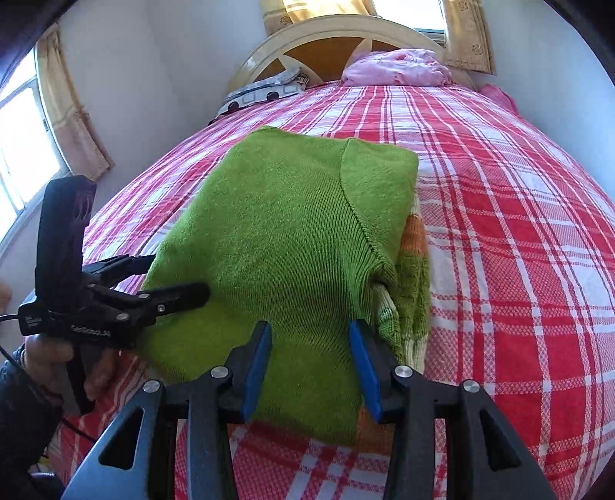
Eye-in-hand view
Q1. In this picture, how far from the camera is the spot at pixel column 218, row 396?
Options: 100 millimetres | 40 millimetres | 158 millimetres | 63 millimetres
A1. 63 millimetres

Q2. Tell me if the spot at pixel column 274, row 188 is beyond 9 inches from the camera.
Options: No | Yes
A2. No

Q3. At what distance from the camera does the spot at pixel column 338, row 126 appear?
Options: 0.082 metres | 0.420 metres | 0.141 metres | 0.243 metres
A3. 0.420 metres

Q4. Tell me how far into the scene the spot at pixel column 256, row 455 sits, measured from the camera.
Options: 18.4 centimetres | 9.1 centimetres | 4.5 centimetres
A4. 9.1 centimetres

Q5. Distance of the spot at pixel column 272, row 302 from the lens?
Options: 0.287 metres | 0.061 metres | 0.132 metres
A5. 0.132 metres

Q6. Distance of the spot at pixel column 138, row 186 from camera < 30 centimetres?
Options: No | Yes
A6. No

